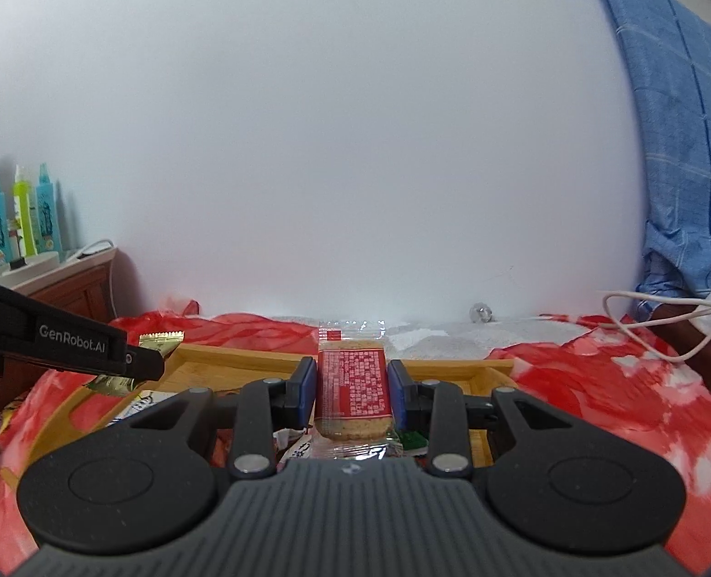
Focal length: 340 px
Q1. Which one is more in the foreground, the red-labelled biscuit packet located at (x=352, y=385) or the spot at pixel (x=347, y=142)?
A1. the red-labelled biscuit packet located at (x=352, y=385)

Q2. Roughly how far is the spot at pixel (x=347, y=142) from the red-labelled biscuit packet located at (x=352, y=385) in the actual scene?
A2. ~40.2 centimetres

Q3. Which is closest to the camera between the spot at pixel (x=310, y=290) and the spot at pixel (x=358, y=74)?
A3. the spot at pixel (x=358, y=74)

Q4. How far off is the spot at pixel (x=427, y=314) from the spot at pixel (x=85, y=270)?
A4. ~57.2 centimetres

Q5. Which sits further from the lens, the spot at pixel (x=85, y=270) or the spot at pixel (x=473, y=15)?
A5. the spot at pixel (x=85, y=270)

